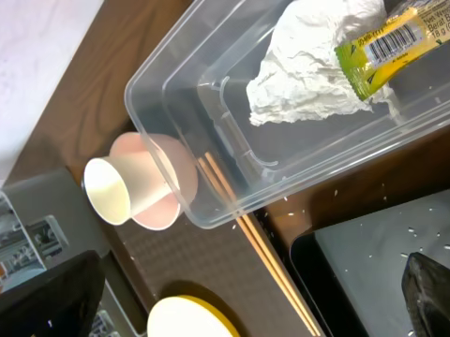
If the end effector travels 12 in straight along where it's pointed, does it stop short of the black tray at (375,271)? Reply YES or NO.
Answer:
NO
What is the distance that the fingertips are from the tissue at (313,69)? Use inches. Tell me briefly.
Answer:
I'd put it at 7.4 in.
What is the remaining forward travel for the fingers to reach the wrapper at (402,37)? Use inches. Tell me briefly.
Answer:
5.2 in or so.
I need to center on the wrapper at (402,37). Shift left or right? Tell me briefly.
Answer:
Right, I think.
What's the left-right separation from the fingertips to the black tray at (375,271)? Use inches. Tell me briefly.
Answer:
It comes to 4.6 in right.
Relative to the claw's center line in the wrist camera, how far up or down is the wrapper at (402,37)? Use inches. Tell me briefly.
Answer:
Estimate: 2.6 in up.
